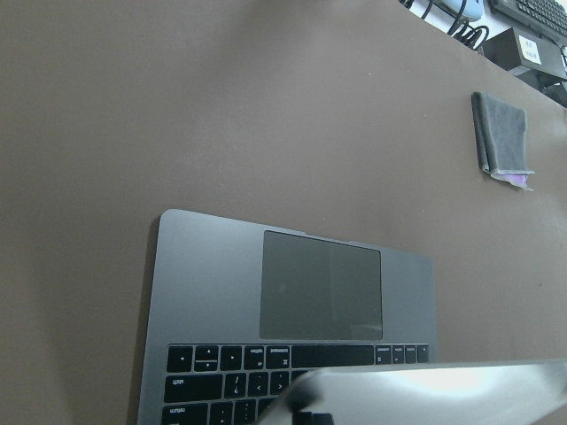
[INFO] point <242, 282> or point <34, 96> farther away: point <242, 282>
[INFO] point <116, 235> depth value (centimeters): 28
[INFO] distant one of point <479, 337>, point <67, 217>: point <479, 337>
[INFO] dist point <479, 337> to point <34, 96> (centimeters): 51
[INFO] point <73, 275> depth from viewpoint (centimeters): 26
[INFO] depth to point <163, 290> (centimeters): 28
